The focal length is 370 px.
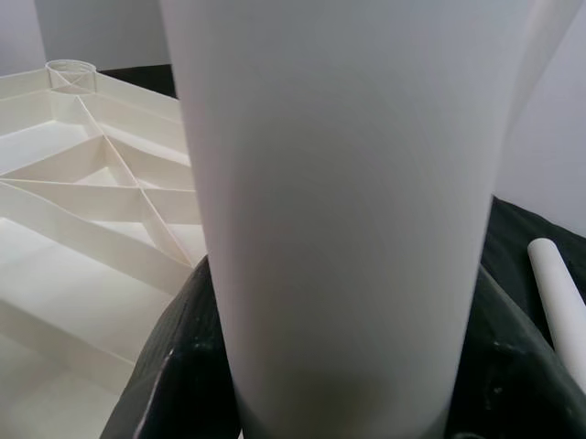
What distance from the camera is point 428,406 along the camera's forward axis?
56mm

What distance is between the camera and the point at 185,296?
0.212ft

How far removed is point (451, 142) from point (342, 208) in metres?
0.017

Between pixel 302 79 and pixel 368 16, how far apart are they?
1.0 cm

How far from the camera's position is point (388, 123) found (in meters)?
0.047

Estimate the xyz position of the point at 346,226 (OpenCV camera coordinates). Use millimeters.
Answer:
(7, 2, 52)

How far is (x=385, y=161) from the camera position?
0.049 m

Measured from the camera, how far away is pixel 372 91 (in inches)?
1.80

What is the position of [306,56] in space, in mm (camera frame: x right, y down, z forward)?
(2, -19, 44)

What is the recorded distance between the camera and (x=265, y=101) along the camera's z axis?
0.048 meters

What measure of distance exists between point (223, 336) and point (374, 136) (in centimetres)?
3.8

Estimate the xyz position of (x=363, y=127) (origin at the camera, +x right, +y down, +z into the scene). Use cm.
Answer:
(0.9, -1.1, 4.7)

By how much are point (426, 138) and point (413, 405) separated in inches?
1.53

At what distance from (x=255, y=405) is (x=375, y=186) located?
38 millimetres

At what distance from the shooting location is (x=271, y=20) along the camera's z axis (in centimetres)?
4.1

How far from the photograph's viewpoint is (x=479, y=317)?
58mm

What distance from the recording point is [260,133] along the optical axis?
50mm
